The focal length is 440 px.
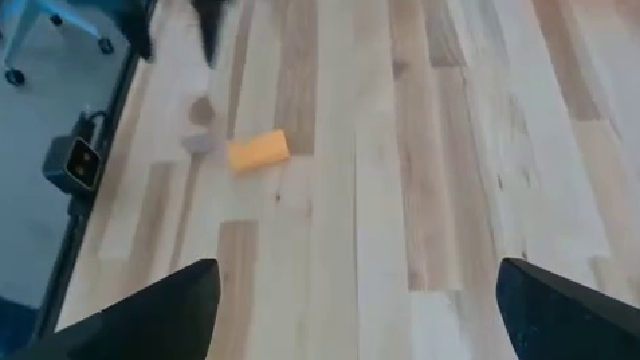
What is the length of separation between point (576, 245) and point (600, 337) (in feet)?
1.162

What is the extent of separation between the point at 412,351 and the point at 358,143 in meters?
0.214

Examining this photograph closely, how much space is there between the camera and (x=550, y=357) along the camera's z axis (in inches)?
3.28

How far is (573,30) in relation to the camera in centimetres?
51.3

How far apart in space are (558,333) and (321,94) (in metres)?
0.441

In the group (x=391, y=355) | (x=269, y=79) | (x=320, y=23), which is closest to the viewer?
(x=391, y=355)

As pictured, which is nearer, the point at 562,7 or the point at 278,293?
the point at 278,293

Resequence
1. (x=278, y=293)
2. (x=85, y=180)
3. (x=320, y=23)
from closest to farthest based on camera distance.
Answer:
1. (x=278, y=293)
2. (x=85, y=180)
3. (x=320, y=23)

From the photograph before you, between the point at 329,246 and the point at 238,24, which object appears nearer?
the point at 329,246

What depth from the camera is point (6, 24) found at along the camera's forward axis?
199.2 cm

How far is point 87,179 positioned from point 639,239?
20.58 inches

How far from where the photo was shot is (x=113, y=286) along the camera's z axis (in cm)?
40.0

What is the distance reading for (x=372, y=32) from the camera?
0.547 metres

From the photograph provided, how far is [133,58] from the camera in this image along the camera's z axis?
0.568 metres

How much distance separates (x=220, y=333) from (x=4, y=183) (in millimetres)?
1622

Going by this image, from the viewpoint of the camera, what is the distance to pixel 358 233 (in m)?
0.404

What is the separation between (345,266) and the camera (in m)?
0.388

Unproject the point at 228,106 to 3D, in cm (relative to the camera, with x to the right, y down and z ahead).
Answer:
(-10.5, -8.4, 50.6)

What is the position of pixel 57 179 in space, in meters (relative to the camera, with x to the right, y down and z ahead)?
(-0.258, 0.000, 0.422)

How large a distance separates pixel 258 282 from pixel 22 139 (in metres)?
1.724

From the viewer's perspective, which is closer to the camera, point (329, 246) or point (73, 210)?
point (329, 246)

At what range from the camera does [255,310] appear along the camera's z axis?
1.227 ft

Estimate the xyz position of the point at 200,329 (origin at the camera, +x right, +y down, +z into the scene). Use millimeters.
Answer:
(-26, 32, 91)
